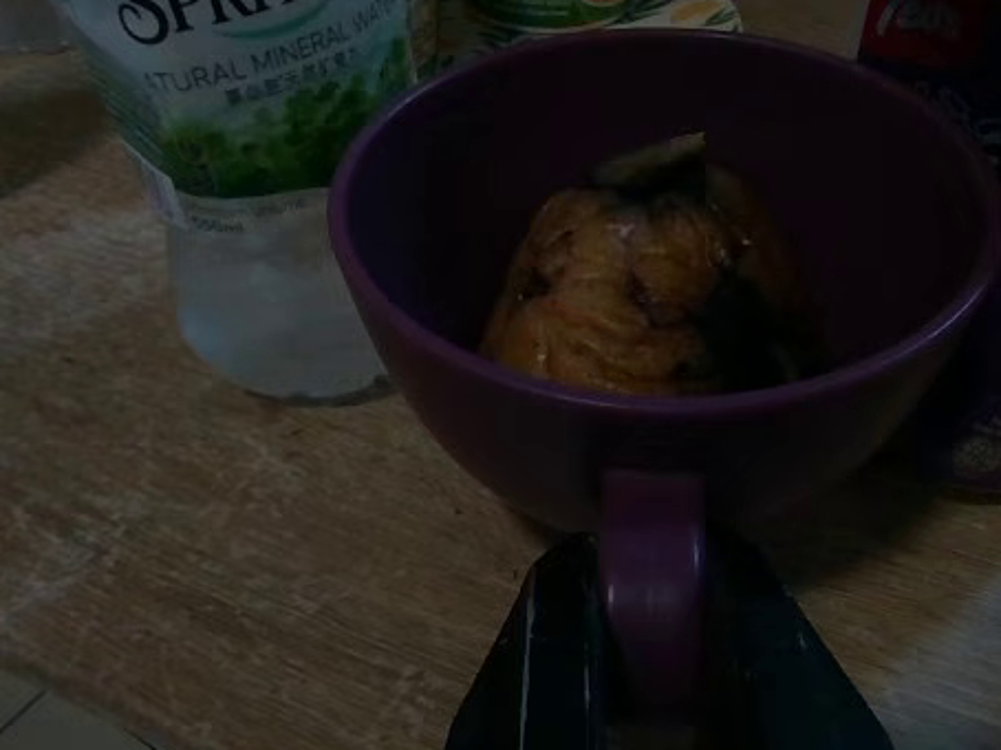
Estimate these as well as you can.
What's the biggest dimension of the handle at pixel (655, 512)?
I'd put the handle at pixel (655, 512) at 2.7 centimeters.
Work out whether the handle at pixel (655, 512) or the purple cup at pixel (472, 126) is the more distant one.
The farther one is the purple cup.
